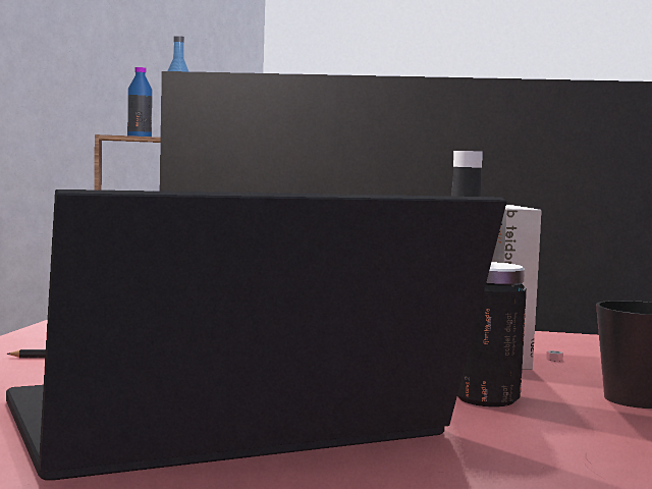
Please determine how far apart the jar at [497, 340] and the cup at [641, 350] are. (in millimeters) 133 millimetres.
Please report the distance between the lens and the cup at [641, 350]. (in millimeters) 820 millimetres.
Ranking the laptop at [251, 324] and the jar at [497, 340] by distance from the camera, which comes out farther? The jar.
